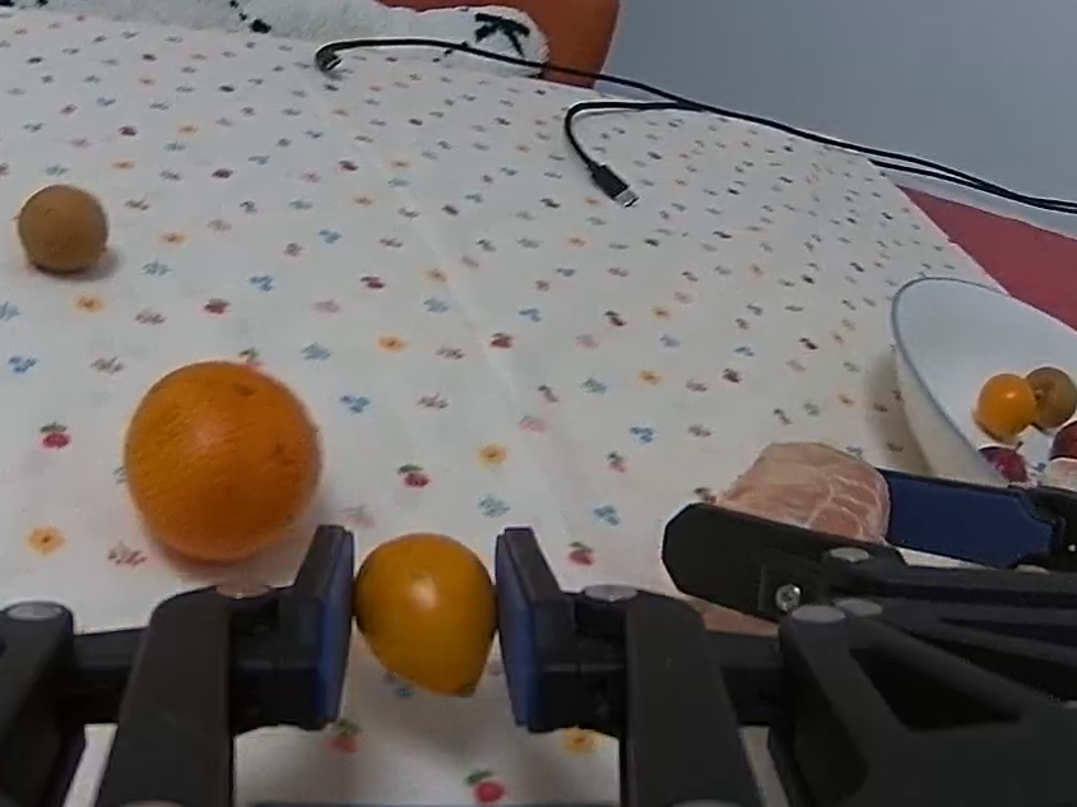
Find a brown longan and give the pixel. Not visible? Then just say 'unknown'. (x=63, y=230)
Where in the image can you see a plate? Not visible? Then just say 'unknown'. (x=939, y=342)
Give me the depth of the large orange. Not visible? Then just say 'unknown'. Looks like 17.8 cm.
